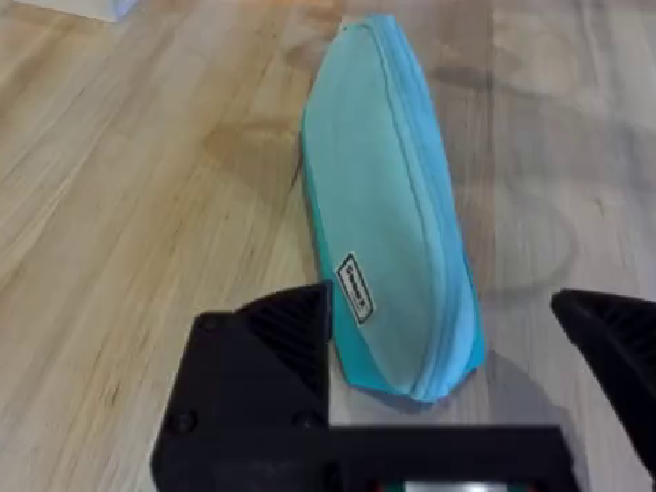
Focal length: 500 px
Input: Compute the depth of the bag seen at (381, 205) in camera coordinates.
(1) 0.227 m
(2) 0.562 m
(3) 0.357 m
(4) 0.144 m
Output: 1
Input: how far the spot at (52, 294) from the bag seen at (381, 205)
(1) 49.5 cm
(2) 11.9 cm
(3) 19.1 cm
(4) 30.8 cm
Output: 3
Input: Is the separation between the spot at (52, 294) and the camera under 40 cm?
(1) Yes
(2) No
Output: 1
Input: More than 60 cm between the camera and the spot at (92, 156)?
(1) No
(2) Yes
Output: 1
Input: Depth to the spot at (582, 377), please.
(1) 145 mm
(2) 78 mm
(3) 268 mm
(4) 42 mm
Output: 3
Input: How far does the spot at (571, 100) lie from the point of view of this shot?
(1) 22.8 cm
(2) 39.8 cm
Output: 2
